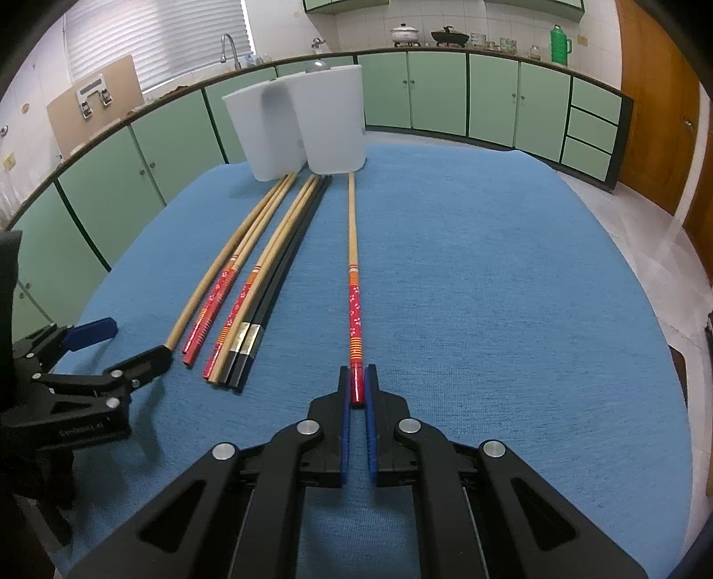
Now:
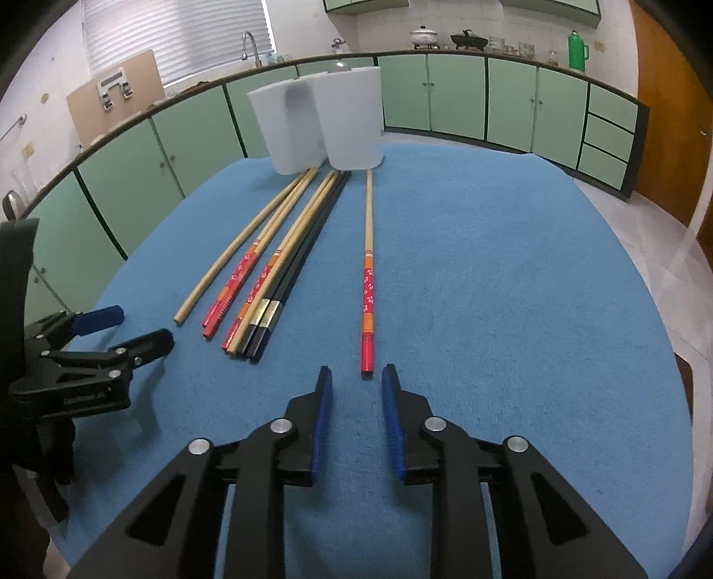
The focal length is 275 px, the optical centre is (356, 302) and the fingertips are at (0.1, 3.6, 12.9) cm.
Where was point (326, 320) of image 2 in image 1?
[310, 344]
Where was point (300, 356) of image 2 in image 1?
[285, 385]
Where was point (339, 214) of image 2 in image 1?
[320, 223]
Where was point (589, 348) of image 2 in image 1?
[587, 360]
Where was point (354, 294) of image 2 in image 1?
[339, 313]
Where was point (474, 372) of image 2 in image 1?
[470, 395]
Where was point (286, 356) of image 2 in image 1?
[270, 385]
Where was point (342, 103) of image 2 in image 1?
[321, 104]
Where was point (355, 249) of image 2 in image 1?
[339, 262]
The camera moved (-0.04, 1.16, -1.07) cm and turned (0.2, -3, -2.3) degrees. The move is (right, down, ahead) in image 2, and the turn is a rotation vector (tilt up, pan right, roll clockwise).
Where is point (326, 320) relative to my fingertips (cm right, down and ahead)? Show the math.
Same point in image 1: (310, 344)
Lens distortion: small
With the camera's turn undone = (310, 344) rotated by (-0.2, 3, 2.3) degrees = (323, 343)
Parallax in y = 343 - 320 = 23 px
Pixels from centre = 343 - 302 = 41 px
Depth = (focal length × move down - pixels from centre × move ahead) / parallax = (275 × 1.16 - 41 × (-1.07)) / 23 = (319 - (-43.87)) / 23 = 362.87 / 23 = 15.8 cm
Right of the camera = (x - centre x) × depth / focal length = (326 - 356) × 15.8 / 275 = -1.7 cm
Down from the camera = (y - centre y) × depth / focal length = (320 - 302) × 15.8 / 275 = 1.0 cm
Offset = (right, down, depth) - fingertips = (-1.7, 1.0, 15.8) - (0.1, 3.6, 12.9) = (-1.8, -2.6, 2.9) cm
If I closed now, would that point be between the fingertips? no
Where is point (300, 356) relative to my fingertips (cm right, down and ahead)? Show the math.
Same point in image 1: (285, 385)
Lens distortion: too large to triangulate
Estimated depth ≈ 14.2 cm
Right of the camera ≈ -3.0 cm
Down from the camera ≈ 2.9 cm
Offset = (right, down, depth) - fingertips = (-3.0, 2.9, 14.2) - (0.1, 3.6, 12.9) = (-3.1, -0.7, 1.3) cm
If I closed now, would that point be between the fingertips? maybe
